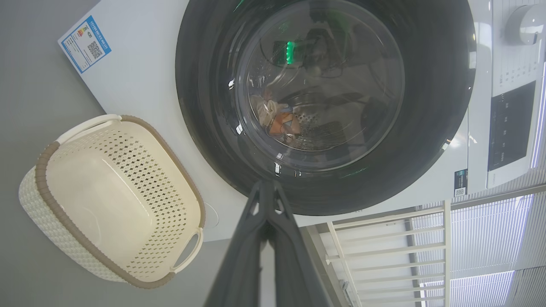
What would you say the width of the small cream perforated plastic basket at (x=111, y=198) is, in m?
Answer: About 0.284 m across.
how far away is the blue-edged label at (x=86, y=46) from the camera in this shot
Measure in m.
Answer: Around 0.380 m.
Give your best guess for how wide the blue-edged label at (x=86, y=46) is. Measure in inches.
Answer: Around 2.7 in, I'd say.
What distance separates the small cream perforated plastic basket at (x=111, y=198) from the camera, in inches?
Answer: I'd estimate 17.3 in.
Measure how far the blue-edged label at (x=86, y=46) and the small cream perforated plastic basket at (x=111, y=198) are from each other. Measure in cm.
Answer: About 31.1 cm apart.
